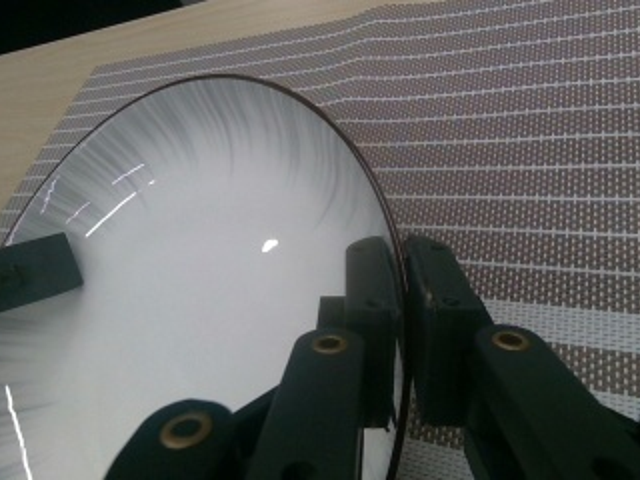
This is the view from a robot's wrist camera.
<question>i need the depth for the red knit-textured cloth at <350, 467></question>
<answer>Red knit-textured cloth not found</answer>
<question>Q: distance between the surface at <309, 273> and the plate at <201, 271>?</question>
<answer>About 5.0 centimeters</answer>
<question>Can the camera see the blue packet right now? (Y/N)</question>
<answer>N</answer>
